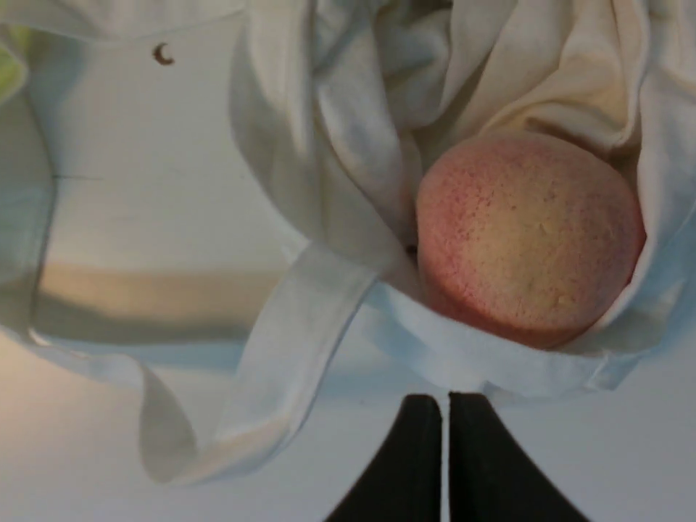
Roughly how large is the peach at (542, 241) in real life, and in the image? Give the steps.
Physical span ≈ 7.6 cm
Opposite edges: (418, 197), (632, 274)
Span in pixels = √((632 − 418)² + (274 − 197)²) = 227 px
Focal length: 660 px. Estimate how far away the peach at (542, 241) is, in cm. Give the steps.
Depth = focal length × physical span ÷ span in pixels = 660 × 7.6 ÷ 227 = 22.1 cm
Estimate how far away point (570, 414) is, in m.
0.282
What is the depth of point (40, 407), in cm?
30.2
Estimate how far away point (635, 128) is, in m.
0.229
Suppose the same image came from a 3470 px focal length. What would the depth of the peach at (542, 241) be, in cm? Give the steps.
Depth = focal length × physical span ÷ span in pixels = 3470 × 7.6 ÷ 227 = 116.2 cm
